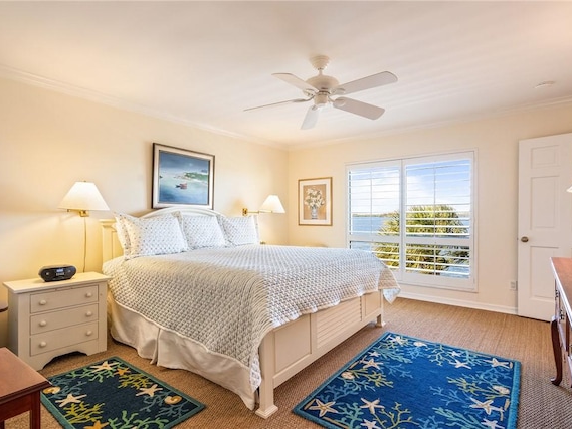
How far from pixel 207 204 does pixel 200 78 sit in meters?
1.85

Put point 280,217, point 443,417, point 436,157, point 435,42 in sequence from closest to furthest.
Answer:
point 443,417
point 435,42
point 436,157
point 280,217

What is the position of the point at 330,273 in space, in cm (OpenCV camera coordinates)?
(35, 48, 254)

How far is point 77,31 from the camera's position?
2.12m

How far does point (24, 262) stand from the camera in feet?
9.18

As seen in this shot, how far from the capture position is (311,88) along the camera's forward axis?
249 cm

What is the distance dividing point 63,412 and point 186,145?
3.10 metres

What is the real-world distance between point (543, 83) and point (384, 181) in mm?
2121

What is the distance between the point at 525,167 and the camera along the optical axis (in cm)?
368

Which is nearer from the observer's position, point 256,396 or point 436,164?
point 256,396

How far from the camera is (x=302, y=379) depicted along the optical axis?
234 centimetres

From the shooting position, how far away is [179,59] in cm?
254

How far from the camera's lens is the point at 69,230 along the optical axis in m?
3.08

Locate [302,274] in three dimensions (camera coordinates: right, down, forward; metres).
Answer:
(0.11, 0.43, 2.25)

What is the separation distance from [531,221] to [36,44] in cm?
502

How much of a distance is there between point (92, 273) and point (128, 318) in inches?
23.0

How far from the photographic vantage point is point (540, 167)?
11.8ft

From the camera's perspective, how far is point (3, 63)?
2579mm

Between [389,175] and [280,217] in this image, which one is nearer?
[389,175]

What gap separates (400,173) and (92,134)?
13.0 feet

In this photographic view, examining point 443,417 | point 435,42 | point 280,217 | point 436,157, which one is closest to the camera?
point 443,417

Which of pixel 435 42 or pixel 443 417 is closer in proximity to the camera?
pixel 443 417

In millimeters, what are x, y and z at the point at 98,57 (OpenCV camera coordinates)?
(-1507, -1256, 2494)
